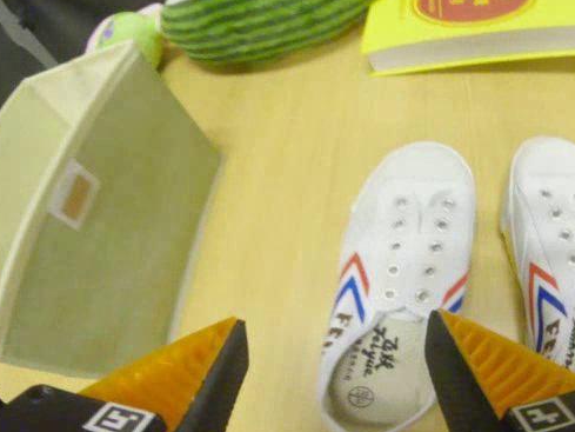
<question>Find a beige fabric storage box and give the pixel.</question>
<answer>(74,213)</answer>
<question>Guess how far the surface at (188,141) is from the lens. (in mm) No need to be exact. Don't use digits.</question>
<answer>three hundred forty-two millimetres</answer>
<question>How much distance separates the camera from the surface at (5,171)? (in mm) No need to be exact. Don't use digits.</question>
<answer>three hundred twenty-six millimetres</answer>
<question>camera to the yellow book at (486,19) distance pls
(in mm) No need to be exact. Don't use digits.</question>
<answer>two hundred ninety-six millimetres</answer>
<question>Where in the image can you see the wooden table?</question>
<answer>(298,131)</answer>
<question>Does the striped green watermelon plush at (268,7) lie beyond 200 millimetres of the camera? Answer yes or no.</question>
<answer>yes</answer>
